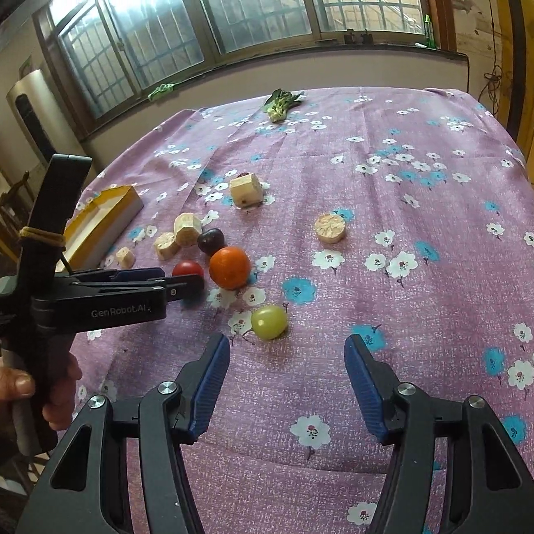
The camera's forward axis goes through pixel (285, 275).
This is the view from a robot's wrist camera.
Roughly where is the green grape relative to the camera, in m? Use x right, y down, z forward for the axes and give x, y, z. (-0.010, 0.032, 0.175)
